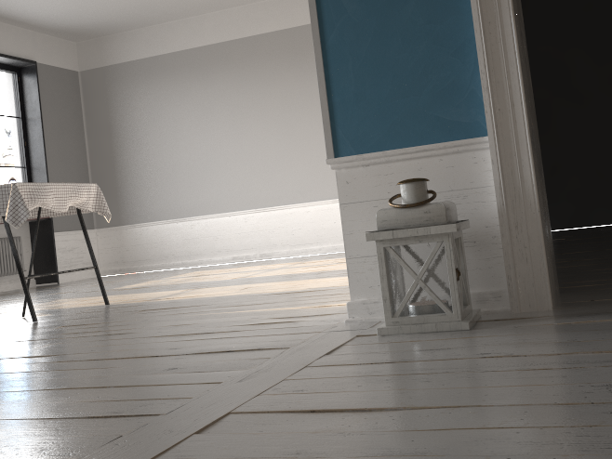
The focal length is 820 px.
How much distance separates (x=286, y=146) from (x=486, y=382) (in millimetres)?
7817

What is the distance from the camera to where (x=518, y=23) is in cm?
284

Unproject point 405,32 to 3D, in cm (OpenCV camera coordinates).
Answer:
(35, -69, 287)

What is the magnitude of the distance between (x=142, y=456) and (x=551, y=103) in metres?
7.70

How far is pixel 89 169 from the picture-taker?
10.4 meters

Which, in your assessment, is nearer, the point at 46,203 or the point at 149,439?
the point at 149,439

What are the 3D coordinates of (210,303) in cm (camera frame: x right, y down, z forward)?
(-52, 40, 448)

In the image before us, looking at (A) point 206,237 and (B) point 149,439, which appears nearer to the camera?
(B) point 149,439

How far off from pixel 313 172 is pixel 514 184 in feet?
21.9

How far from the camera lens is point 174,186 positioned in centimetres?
998

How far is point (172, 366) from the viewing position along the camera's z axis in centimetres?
245

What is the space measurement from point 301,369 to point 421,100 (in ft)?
3.77

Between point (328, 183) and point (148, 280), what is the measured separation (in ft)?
8.02

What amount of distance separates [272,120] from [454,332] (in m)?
7.22

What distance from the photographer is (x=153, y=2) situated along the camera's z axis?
8984mm

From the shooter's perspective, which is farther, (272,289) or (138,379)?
(272,289)

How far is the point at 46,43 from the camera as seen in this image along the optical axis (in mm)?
9780

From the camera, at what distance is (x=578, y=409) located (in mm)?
1471

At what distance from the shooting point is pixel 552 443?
4.21 ft

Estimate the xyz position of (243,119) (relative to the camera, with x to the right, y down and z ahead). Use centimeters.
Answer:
(-74, -130, 962)

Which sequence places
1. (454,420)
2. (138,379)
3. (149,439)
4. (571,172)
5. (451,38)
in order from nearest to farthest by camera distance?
(454,420), (149,439), (138,379), (451,38), (571,172)

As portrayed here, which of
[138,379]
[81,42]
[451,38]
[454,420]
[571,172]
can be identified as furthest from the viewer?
[81,42]

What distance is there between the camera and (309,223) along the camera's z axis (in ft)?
30.8
